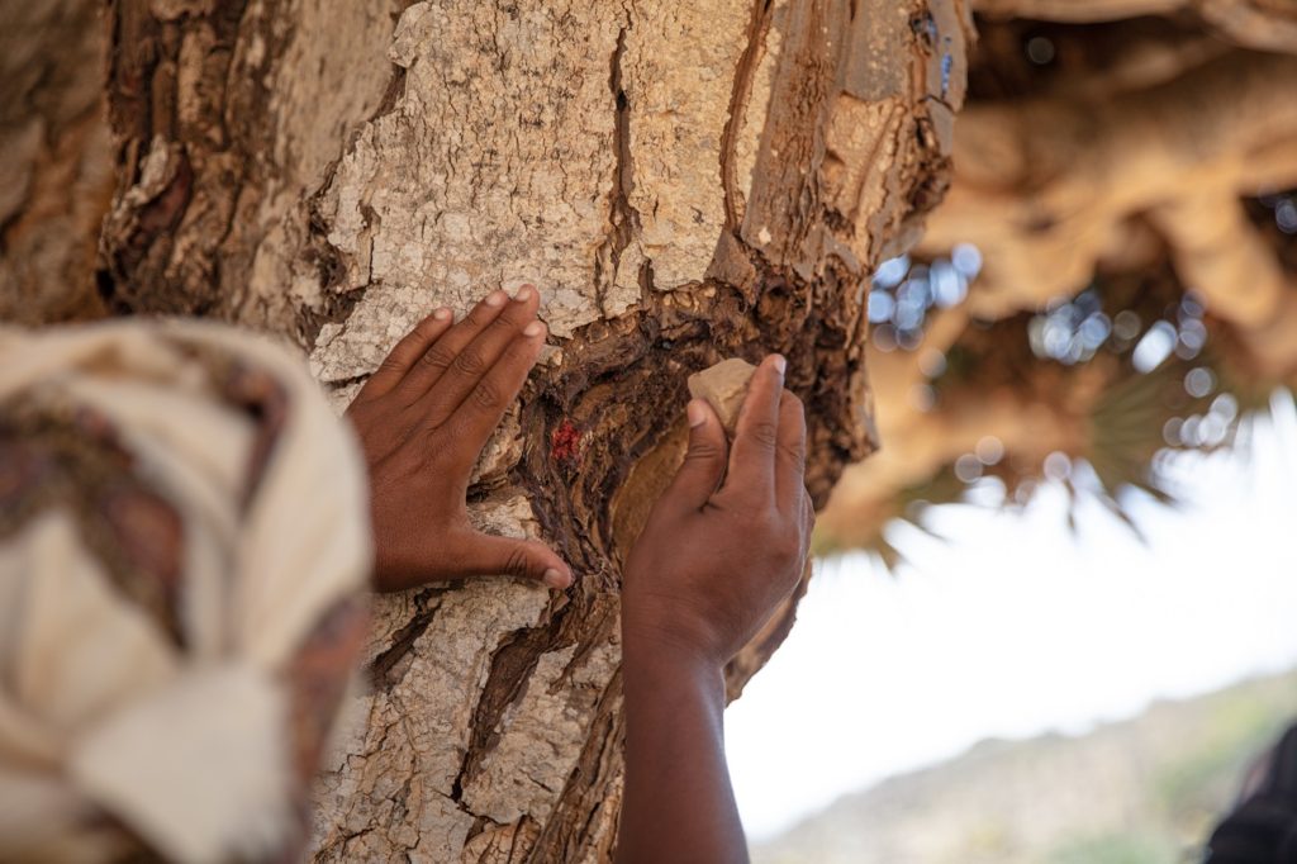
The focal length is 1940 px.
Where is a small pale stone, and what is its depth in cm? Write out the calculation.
Pixel: (722, 388)
Edge pixels: (725, 431), (727, 360)
Apparent size = √((727 - 725)² + (431 - 360)²) = 71 px
Actual size ≈ 4.3 cm
Distance = focal length · actual size / apparent size = 1940 · 4.3 / 71 = 117.5 cm
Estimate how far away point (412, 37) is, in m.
1.262
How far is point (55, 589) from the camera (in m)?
0.715
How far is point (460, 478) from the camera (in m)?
1.168
